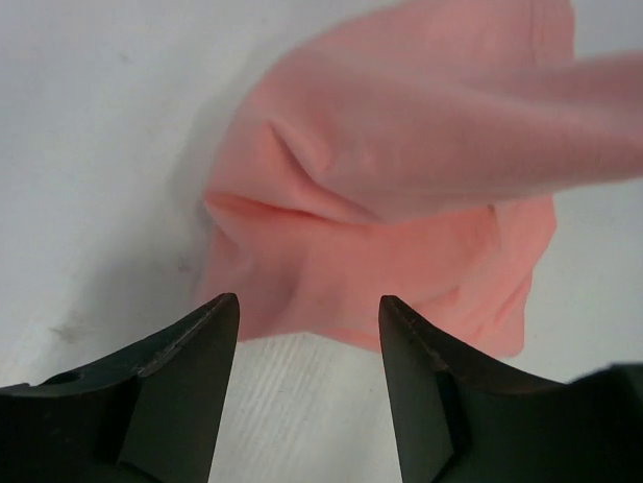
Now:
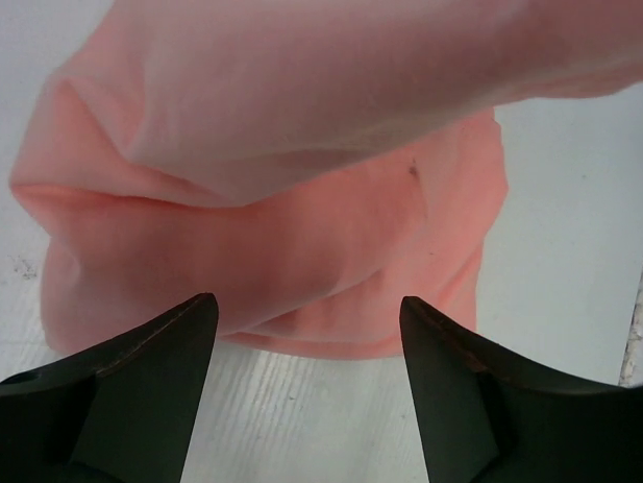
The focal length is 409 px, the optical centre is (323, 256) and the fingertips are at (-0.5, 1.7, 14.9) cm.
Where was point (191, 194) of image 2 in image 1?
[346, 213]
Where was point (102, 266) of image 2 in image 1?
[260, 265]
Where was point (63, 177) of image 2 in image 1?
[244, 191]
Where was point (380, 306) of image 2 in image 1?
[455, 316]
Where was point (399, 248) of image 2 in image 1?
[473, 270]
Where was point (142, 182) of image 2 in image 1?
[310, 200]
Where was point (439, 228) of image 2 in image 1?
[501, 257]
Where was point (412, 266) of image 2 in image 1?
[480, 286]
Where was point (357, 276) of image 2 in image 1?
[440, 291]
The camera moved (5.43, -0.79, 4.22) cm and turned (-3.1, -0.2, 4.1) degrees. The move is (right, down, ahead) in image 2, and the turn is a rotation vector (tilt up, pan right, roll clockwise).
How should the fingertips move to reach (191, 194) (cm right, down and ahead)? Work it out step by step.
Match in image 1: (346, 213)
Lens distortion: small
With the camera's turn undone = (346, 213) rotated by (3.1, 0.2, -4.1) degrees = (344, 189)
Parallax in x = 344 − 191 = 153 px
Pixels from centre = 344 − 323 = 21 px
Depth = (focal length × move right − pixels from centre × move ahead) / parallax = (409 × 5.43 − 21 × 4.22) / 153 = (2220.87 − 88.62) / 153 = 2132.25 / 153 = 13.9 cm
Right of the camera = (x − centre x) × depth / focal length = (191 − 323) × 13.9 / 409 = -4.5 cm
Down from the camera = (y − centre y) × depth / focal length = (194 − 256) × 13.9 / 409 = -2.1 cm
Offset = (right, down, depth) − fingertips = (-4.5, -2.1, 13.9) − (-0.5, 1.7, 14.9) = (-4.0, -3.8, -1.0) cm
Would the fingertips close on that exact spot? no
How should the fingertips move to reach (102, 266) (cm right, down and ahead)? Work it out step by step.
Match in image 1: (260, 265)
Lens distortion: small
With the camera's turn undone = (260, 265) rotated by (3.1, 0.2, -4.1) degrees = (261, 247)
Parallax in x = 261 − 102 = 159 px
Pixels from centre = 261 − 323 = -62 px
Depth = (focal length × move right − pixels from centre × move ahead) / parallax = (409 × 5.43 − (-62) × 4.22) / 159 = (2220.87 − (-261.64)) / 159 = 2482.51 / 159 = 15.6 cm
Right of the camera = (x − centre x) × depth / focal length = (102 − 323) × 15.6 / 409 = -8.4 cm
Down from the camera = (y − centre y) × depth / focal length = (266 − 256) × 15.6 / 409 = 0.4 cm
Offset = (right, down, depth) − fingertips = (-8.4, 0.4, 15.6) − (-0.5, 1.7, 14.9) = (-7.9, -1.3, 0.7) cm
Would the fingertips close on that exact spot? no
